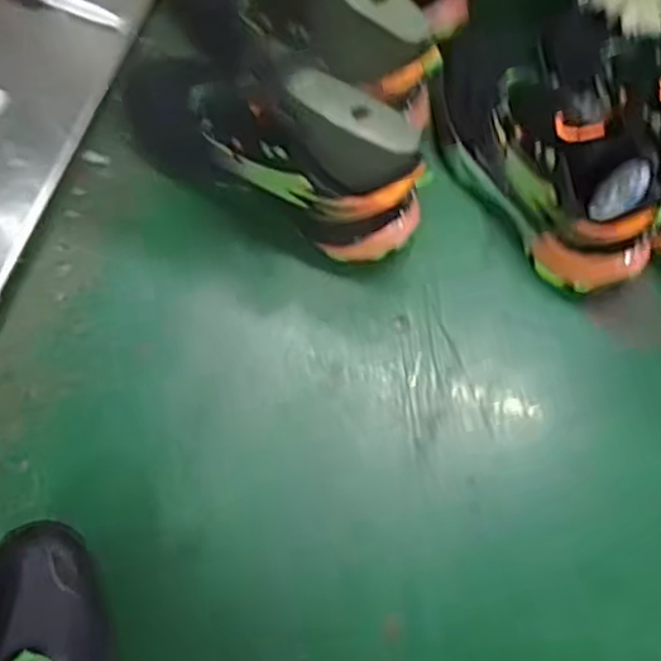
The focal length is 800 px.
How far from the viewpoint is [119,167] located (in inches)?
26.70

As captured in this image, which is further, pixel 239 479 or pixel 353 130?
pixel 239 479

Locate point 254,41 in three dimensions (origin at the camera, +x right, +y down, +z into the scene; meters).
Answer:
(-0.062, -0.239, 0.642)

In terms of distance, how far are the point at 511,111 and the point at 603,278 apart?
0.145 metres

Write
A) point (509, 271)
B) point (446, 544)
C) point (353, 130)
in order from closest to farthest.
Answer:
point (353, 130)
point (446, 544)
point (509, 271)

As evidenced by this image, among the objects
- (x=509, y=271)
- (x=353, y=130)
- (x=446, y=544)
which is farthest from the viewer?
(x=509, y=271)

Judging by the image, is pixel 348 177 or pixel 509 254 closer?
pixel 348 177

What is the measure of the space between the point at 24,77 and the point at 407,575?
0.512 metres

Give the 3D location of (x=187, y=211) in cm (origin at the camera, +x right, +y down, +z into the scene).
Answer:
(-12.3, -10.2, 67.4)

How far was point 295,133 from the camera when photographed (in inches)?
22.02

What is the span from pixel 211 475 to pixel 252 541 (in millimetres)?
56

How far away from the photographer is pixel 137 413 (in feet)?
2.013

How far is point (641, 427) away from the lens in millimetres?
617

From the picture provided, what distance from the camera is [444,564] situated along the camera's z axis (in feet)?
1.928

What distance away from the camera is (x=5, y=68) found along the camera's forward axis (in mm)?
666

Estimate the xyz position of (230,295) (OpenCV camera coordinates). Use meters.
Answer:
(-0.083, -0.029, 0.652)

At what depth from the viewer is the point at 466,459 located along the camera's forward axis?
1.990ft

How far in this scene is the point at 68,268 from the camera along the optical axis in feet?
2.108

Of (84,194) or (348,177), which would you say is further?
(84,194)

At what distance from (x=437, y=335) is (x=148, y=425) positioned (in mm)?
236

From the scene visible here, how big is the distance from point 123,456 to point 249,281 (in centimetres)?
17.3

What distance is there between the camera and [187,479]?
602mm
